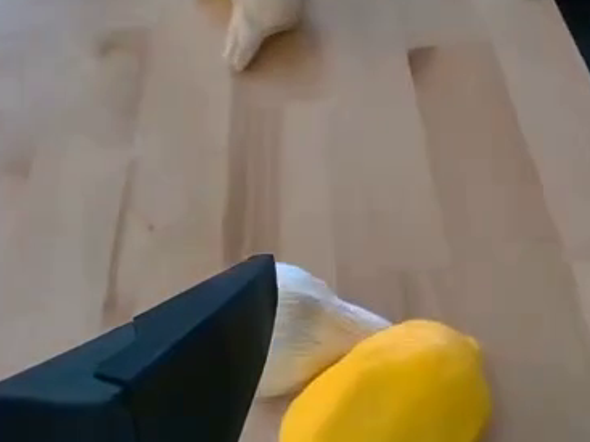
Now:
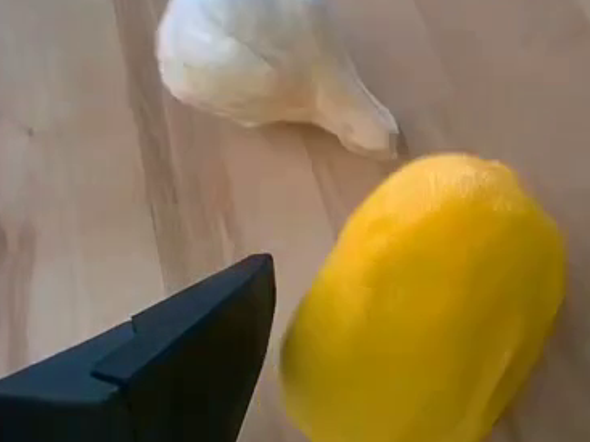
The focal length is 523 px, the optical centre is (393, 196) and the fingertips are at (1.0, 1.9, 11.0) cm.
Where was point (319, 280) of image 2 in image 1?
[319, 386]
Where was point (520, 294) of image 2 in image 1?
[443, 425]
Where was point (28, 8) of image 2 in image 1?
[169, 140]
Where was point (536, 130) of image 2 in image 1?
[499, 305]
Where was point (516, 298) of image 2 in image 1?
[440, 427]
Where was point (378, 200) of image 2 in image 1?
[367, 341]
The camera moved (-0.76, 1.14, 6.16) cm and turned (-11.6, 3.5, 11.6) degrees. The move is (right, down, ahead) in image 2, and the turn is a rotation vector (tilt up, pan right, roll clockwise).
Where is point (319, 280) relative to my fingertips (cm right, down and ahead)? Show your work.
Same point in image 1: (319, 386)
Lens distortion: small
With the camera's turn undone = (319, 386) rotated by (11.6, -3.5, -11.6) degrees = (319, 288)
Disparity in y = 288 - 280 = 8 px, too small to triangulate
Estimated depth ≈ 9.4 cm
Right of the camera = (x - centre x) × depth / focal length = (319 - 393) × 9.4 / 523 = -1.3 cm
Down from the camera = (y - centre y) × depth / focal length = (280 - 196) × 9.4 / 523 = 1.5 cm
From the fingertips = (right, down, depth) - fingertips = (-1.3, 1.5, 9.4) - (1.0, 1.9, 11.0) = (-2.3, -0.4, -1.6) cm
Would the fingertips close on that exact spot? maybe
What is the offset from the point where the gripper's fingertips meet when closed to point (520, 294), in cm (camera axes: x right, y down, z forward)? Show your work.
Same point in image 1: (443, 425)
Lens distortion: small
With the camera's turn undone = (443, 425) rotated by (11.6, -3.5, -11.6) degrees = (441, 297)
Disparity in x = 441 - 520 = -79 px
Pixels from centre = 441 - 393 = 48 px
Depth = (focal length × move right - pixels from centre × move ahead) / disparity = (523 × (-0.76) - 48 × 6.16) / (-79) = (-397.48 - 295.68) / (-79) = -693.16 / (-79) = 8.8 cm
Right of the camera = (x - centre x) × depth / focal length = (520 - 393) × 8.8 / 523 = 2.1 cm
Down from the camera = (y - centre y) × depth / focal length = (294 - 196) × 8.8 / 523 = 1.6 cm
From the fingertips = (right, down, depth) - fingertips = (2.1, 1.6, 8.8) - (1.0, 1.9, 11.0) = (1.1, -0.3, -2.2) cm
Would the fingertips close on that exact spot? yes
